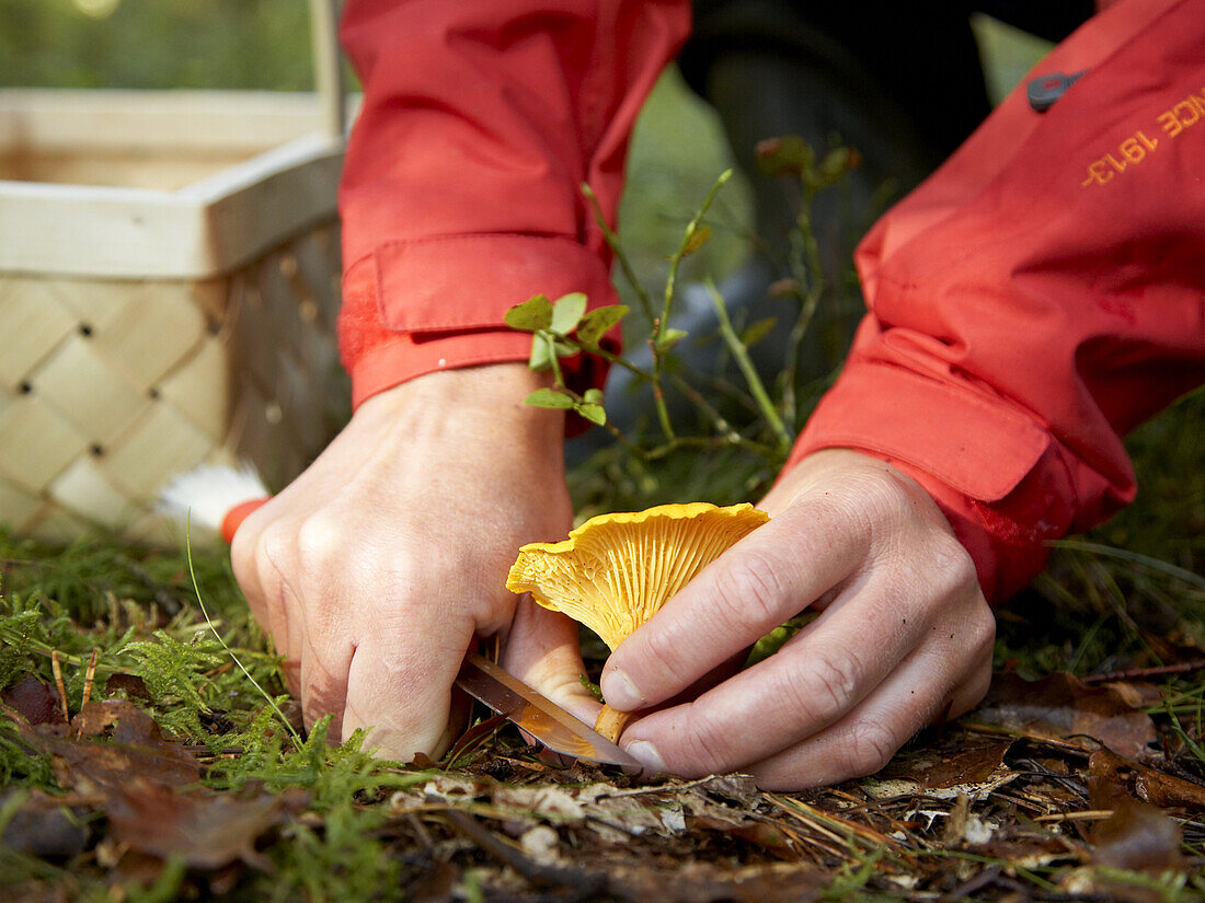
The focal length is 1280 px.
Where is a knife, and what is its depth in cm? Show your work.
Position in the image: (473, 675)
Edges: (178, 477), (633, 773)
Size in the image = sqrt((633 - 178)^2 + (773 - 477)^2) = 543 px
Physical size: about 13.9 cm
Depth = focal length * physical size / size in the image = 1280 * 13.9 / 543 = 32.8 cm
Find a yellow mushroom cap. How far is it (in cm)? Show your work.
Position in the image: (629, 563)
Edges: (511, 591), (769, 517)
Size in the image = sqrt((769 - 511)^2 + (591 - 517)^2) = 268 px
Physical size: about 6.5 cm
Depth = focal length * physical size / size in the image = 1280 * 6.5 / 268 = 31.0 cm
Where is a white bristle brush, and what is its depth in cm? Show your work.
Position in the image: (214, 496)
Edges: (156, 504), (267, 491)
Size in the image = sqrt((267 - 156)^2 + (504 - 491)^2) = 112 px
Physical size: about 3.4 cm
Depth = focal length * physical size / size in the image = 1280 * 3.4 / 112 = 38.9 cm
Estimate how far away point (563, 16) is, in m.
0.408
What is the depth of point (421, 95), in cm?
38.5
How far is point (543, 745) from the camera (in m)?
0.320
